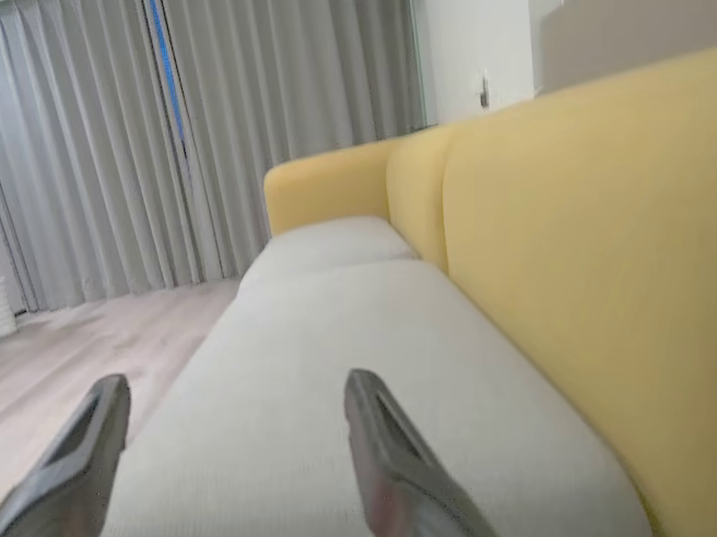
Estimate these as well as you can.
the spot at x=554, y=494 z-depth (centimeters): 50
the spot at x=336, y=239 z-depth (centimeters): 202
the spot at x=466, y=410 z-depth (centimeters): 61
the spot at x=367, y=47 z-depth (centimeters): 344
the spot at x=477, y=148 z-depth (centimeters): 119
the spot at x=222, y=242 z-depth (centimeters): 358
